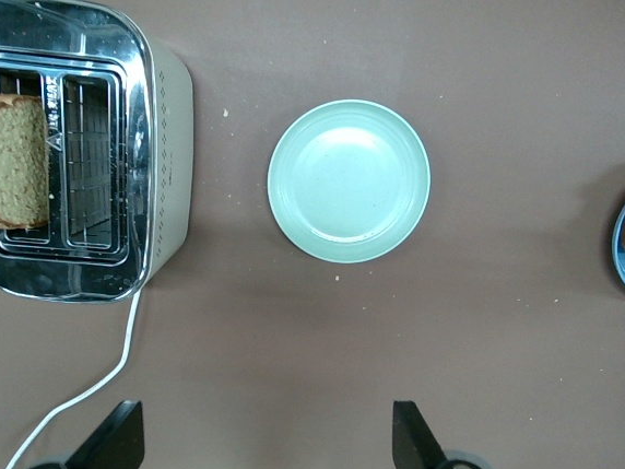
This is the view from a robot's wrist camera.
Question: Can you tell me which is farther away, the blue plate near (x=350, y=176) or the bread slice near (x=0, y=151)? Tell me briefly.
Answer: That's the blue plate.

Question: I want to know how far the toaster near (x=114, y=91) is from the camera. Tell me briefly.
Answer: It's roughly 33.0 cm from the lens.

Question: Is the breadth of the blue plate near (x=350, y=176) smaller than 50 cm?
Answer: yes

